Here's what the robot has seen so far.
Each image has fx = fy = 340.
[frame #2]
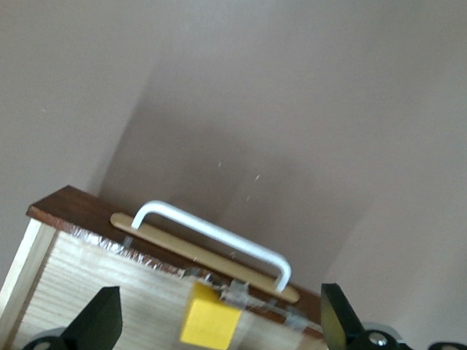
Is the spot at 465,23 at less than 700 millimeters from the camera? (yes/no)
Yes

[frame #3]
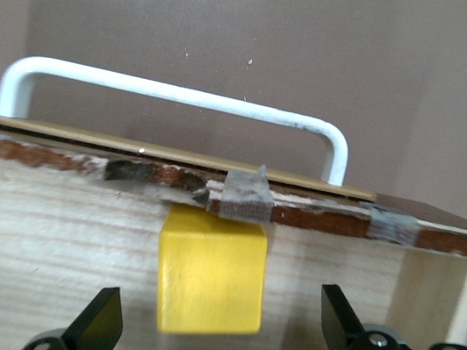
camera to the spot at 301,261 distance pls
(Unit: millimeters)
Maybe 198 millimeters.

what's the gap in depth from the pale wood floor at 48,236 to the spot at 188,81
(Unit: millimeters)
Around 105 millimeters, I think.

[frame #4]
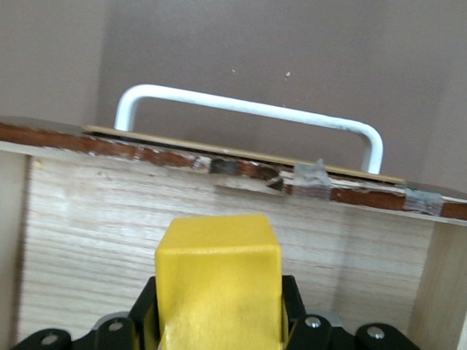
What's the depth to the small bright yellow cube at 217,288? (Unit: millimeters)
Close to 138 millimeters.

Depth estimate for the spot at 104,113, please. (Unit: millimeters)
Around 344 millimeters.

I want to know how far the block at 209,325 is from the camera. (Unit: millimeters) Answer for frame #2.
Close to 322 millimeters.

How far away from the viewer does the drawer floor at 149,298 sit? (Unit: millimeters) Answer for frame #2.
Approximately 369 millimeters.

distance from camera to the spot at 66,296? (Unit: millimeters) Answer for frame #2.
It's roughly 365 millimeters from the lens.

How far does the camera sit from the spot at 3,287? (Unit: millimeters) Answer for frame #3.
194 millimeters, roughly.

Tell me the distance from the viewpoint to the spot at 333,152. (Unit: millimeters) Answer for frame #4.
Depth: 350 millimeters.

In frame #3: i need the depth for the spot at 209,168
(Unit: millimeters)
That's 147 millimeters.

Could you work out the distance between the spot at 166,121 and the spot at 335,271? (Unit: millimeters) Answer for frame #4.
I get 215 millimeters.

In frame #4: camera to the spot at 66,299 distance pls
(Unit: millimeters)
Looks like 248 millimeters.

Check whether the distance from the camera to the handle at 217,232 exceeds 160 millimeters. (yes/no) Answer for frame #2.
Yes

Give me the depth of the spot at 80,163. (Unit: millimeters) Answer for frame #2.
455 millimeters or so.

